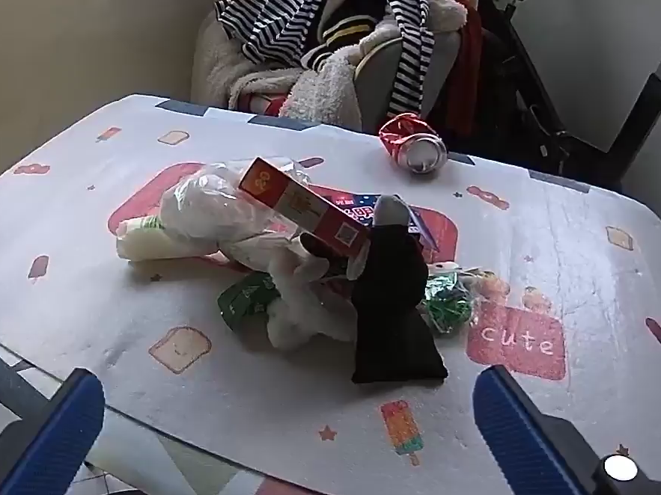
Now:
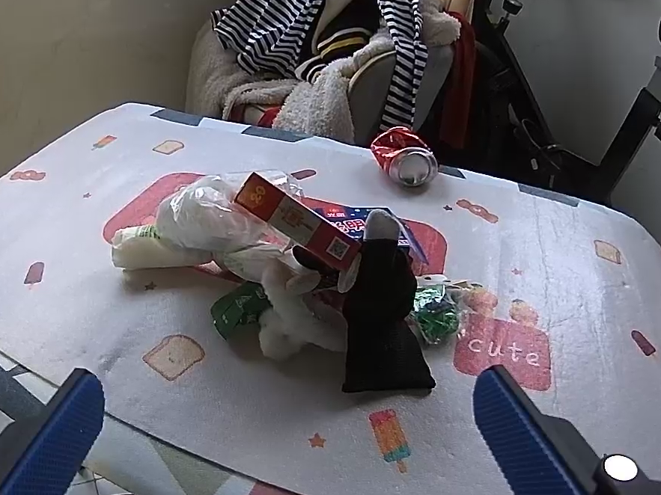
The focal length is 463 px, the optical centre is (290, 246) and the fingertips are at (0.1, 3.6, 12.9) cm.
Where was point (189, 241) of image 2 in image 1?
[195, 231]
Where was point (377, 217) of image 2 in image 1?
[387, 203]
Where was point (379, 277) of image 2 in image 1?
[388, 265]
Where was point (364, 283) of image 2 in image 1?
[373, 271]
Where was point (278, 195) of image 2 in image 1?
[284, 180]
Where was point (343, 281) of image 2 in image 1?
[352, 268]
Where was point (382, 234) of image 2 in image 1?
[391, 220]
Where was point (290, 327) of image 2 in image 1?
[298, 317]
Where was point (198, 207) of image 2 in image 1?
[202, 195]
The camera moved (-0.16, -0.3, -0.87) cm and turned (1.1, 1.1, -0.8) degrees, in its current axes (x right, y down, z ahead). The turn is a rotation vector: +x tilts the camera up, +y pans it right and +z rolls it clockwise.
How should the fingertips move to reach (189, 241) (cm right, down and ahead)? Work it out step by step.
In image 1: (195, 231)
Lens distortion: small
Without the rotation = (195, 231) rotated by (-1.1, -1.1, 0.8) degrees = (186, 238)
Shift in x = 186 - 189 = -3 px, too small to triangulate
Depth ~ 37.5 cm
Right of the camera ~ -8.3 cm
Down from the camera ~ -0.3 cm
From the fingertips = (right, down, depth) - fingertips = (-8.3, -0.3, 37.5) - (0.1, 3.6, 12.9) = (-8.4, -3.9, 24.6) cm
Would the fingertips close on that exact spot? no
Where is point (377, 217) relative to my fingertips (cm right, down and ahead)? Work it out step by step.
In image 1: (387, 203)
Lens distortion: small
Without the rotation = (387, 203) rotated by (-1.1, -1.1, 0.8) degrees = (378, 213)
Shift in y = 213 - 217 = -4 px, too small to triangulate
Depth ~ 31.1 cm
Right of the camera = (x - centre x) * depth / focal length = (377 - 290) * 31.1 / 463 = 5.8 cm
Down from the camera = (y - centre y) * depth / focal length = (217 - 246) * 31.1 / 463 = -1.9 cm
From the fingertips = (right, down, depth) - fingertips = (5.8, -1.9, 31.1) - (0.1, 3.6, 12.9) = (5.7, -5.5, 18.2) cm
Would the fingertips close on that exact spot? no
